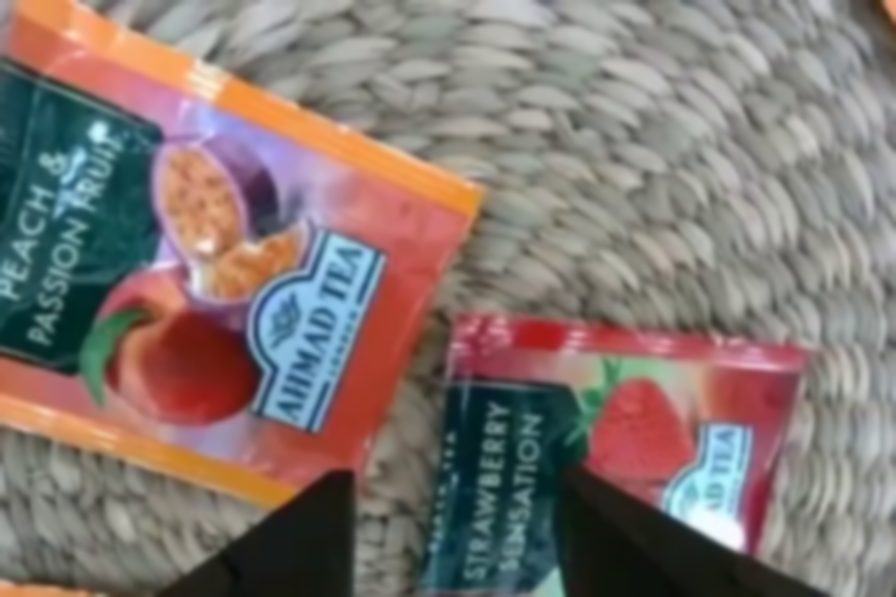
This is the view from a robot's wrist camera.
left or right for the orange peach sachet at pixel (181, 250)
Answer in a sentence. I'd say left.
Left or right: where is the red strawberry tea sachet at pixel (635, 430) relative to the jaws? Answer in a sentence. I'd say right.
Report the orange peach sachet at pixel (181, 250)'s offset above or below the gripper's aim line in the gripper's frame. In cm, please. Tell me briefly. A correction of 3.8 cm up.
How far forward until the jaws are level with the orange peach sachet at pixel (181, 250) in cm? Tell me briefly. 1.1 cm along the approach axis.
